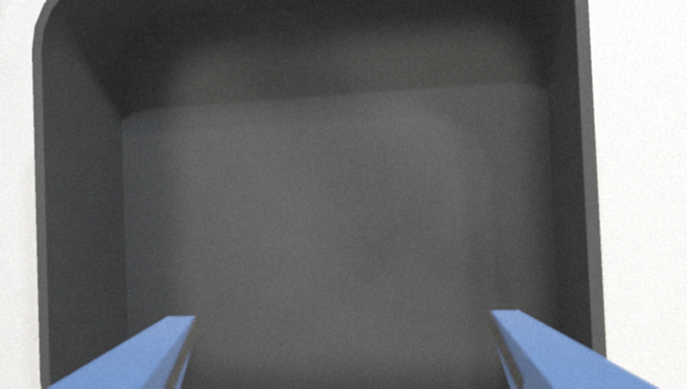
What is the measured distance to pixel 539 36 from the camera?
0.265m

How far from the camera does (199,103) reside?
0.293 meters

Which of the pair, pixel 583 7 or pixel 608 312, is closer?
pixel 583 7

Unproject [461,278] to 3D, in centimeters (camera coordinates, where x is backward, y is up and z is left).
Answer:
(-26.9, -4.0, -5.6)

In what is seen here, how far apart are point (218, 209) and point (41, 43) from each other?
0.355 ft

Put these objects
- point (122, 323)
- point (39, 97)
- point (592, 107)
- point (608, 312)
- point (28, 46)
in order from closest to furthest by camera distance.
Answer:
point (592, 107)
point (39, 97)
point (608, 312)
point (122, 323)
point (28, 46)

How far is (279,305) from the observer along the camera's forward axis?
11.18 inches

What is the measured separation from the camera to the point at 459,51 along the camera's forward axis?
271 millimetres

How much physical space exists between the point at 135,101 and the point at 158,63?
2.3 cm

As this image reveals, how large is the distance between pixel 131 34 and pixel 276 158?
0.329ft

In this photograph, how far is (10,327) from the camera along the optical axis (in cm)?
31.3

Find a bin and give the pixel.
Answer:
(315, 185)

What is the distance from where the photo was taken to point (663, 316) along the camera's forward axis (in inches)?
10.13

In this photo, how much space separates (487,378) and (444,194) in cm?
8.9

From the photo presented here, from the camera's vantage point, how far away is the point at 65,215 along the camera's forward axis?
252mm

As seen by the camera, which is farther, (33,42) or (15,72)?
(15,72)

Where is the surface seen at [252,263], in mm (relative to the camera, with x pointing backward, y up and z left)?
(-287, -35, 46)

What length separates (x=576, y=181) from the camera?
8.47 inches
